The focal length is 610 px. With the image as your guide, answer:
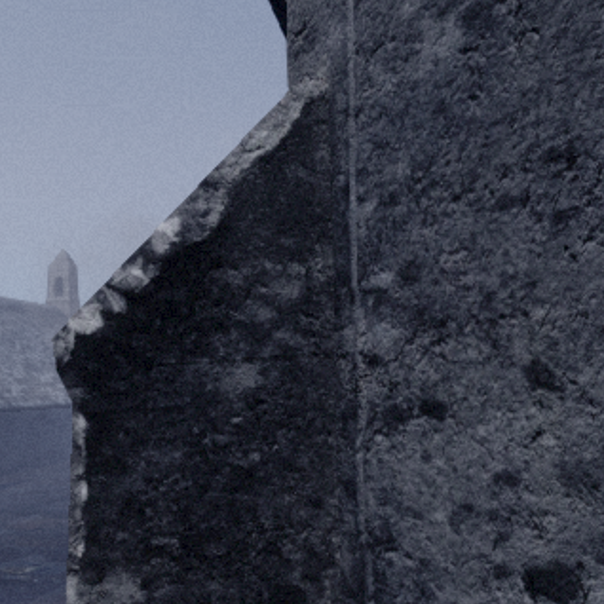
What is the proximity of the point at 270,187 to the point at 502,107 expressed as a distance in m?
0.89

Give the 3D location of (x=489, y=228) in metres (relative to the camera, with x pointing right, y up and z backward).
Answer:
(0.53, 0.20, -1.95)

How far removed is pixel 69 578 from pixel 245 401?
989mm

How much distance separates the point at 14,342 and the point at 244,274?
31.2 meters

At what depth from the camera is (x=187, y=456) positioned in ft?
7.56

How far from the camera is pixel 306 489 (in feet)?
7.72

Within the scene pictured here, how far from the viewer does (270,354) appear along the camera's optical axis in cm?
240

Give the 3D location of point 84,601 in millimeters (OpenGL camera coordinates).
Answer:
(-851, -1178, -2189)

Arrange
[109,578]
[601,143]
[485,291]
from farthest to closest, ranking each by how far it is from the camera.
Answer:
[109,578], [485,291], [601,143]

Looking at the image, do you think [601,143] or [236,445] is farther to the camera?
[236,445]

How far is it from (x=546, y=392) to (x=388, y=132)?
106 cm

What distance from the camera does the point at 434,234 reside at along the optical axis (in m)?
2.10

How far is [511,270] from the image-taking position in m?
1.88

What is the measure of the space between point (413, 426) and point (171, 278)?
41.6 inches

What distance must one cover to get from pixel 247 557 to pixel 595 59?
1918mm

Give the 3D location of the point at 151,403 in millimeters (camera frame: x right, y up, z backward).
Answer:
(-602, -406, -2315)

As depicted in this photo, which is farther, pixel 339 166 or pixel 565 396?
pixel 339 166

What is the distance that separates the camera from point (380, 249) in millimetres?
2284

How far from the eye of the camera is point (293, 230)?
2.48 meters

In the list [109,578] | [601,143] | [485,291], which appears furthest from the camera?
[109,578]

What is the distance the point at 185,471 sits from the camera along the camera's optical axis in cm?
230

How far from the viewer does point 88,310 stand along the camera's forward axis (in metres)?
2.32

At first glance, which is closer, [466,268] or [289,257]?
[466,268]
